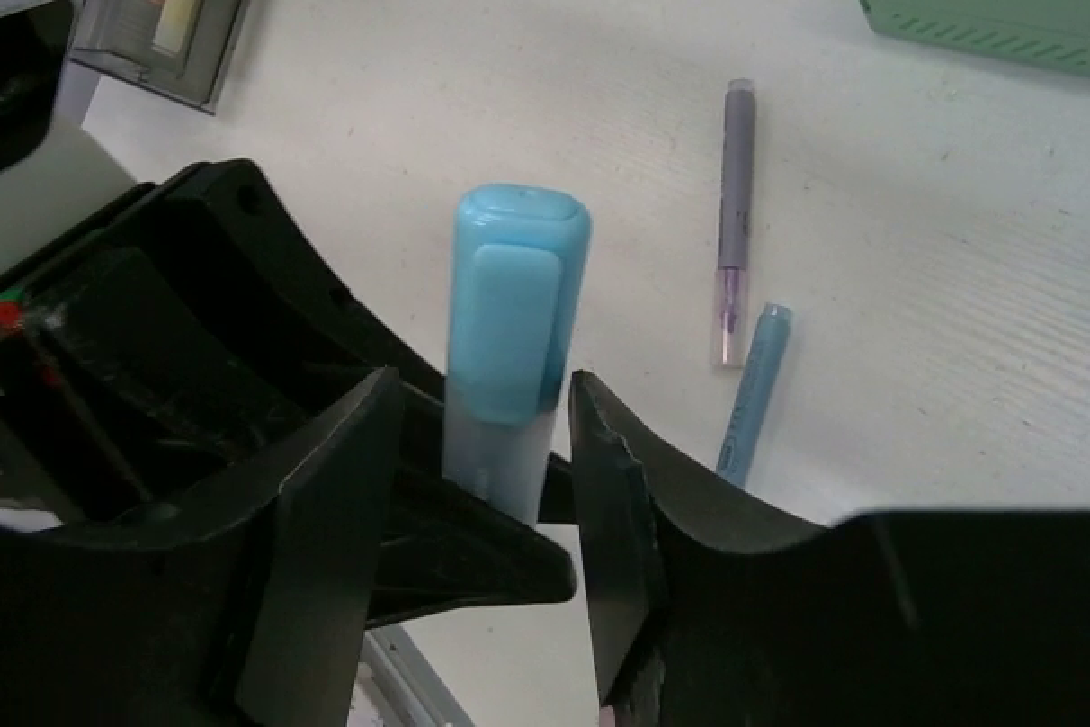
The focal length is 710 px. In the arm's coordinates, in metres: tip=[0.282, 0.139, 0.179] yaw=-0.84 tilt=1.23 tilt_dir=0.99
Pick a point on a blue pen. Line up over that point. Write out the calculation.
Blue pen: pixel (520, 236)
Going straight down, the gripper lands at: (741, 432)
Gap right in the picture ≈ 0.028 m (as if seen from straight overhead; perspective puts the point's pixel left of the landing spot)
Gap up in the picture ≈ 0.019 m
Picture right, in the arm's axes = (cos(yaw), sin(yaw)) = (cos(-0.84), sin(-0.84)) = (0.667, -0.745)
Picture up, in the arm's axes = (-sin(yaw), cos(yaw)) = (0.745, 0.667)
Move = gap right · picture right + gap up · picture up = 0.028 · (0.667, -0.745) + 0.019 · (0.745, 0.667) = (0.033, -0.008) m
Target = tip + move = (0.282, 0.139) + (0.033, -0.008) = (0.315, 0.131) m
Length of the move = √(0.033² + (-0.008)²) = 0.034 m
Already lined up (within 0.02 m)? 0.034 ≥ 0.02, so no
